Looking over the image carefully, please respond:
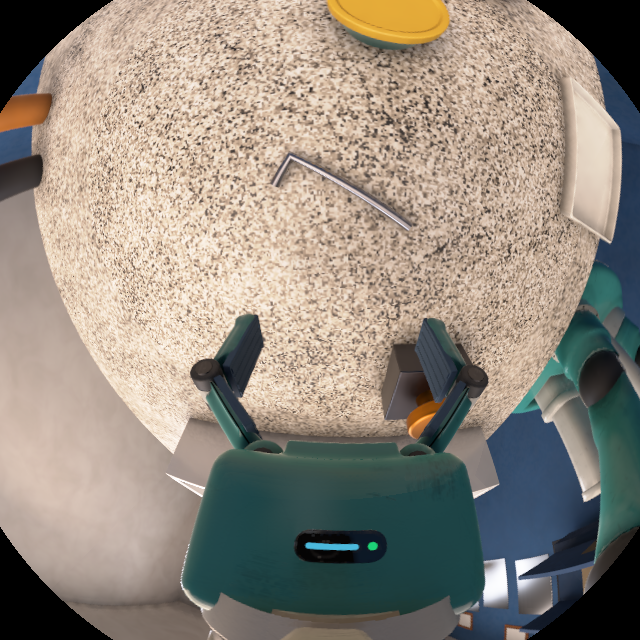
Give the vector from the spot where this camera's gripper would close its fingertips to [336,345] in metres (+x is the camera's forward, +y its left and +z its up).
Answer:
(0.089, -0.004, -0.018)

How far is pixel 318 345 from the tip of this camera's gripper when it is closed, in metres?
0.094

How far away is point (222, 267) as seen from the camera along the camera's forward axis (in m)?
0.186

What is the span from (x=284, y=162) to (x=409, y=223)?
9.9cm

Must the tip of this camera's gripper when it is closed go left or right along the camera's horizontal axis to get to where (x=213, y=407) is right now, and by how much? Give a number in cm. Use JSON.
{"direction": "left", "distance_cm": 5.8}

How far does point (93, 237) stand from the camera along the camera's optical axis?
6.53 inches

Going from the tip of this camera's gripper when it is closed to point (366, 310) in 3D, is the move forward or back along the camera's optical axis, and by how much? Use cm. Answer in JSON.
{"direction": "forward", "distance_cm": 6.5}

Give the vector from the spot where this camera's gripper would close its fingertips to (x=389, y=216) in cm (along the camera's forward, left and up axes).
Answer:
(1.2, -3.7, 8.1)

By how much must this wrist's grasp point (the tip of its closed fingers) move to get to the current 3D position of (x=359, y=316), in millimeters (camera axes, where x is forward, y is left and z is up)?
(69, -23, 10)

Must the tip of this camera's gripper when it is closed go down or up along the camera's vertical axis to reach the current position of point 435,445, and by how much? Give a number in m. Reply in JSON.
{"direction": "down", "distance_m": 0.038}

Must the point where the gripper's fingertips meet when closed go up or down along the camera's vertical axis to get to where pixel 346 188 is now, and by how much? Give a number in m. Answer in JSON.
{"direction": "up", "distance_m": 0.097}

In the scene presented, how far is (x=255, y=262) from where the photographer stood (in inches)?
7.16

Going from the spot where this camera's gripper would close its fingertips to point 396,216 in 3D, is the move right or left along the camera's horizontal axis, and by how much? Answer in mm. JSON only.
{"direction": "right", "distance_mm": 42}

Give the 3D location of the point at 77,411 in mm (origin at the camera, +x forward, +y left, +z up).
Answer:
(1120, 2212, -835)

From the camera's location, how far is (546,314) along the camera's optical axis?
0.182 metres

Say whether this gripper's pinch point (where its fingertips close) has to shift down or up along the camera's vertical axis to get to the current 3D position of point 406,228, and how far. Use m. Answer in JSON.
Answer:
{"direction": "up", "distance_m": 0.074}

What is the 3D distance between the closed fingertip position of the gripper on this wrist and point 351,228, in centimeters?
8.1

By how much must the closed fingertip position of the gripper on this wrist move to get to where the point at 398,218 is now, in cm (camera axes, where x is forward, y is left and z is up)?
(1.1, -4.4, 8.0)
